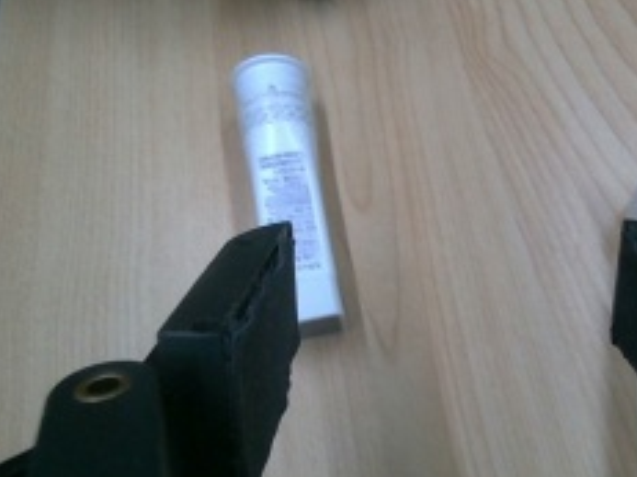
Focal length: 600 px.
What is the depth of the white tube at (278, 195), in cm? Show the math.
Physical size: about 2.0 cm
Endpoints: (254, 199), (322, 189)
Size in the image = sqrt((322 - 254)^2 + (199 - 189)^2) = 69 px
Distance from the camera = focal length * physical size / size in the image = 600 * 2.0 / 69 = 17.4 cm
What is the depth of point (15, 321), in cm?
17.6
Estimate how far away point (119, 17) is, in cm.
23.1
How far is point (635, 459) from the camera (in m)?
0.161
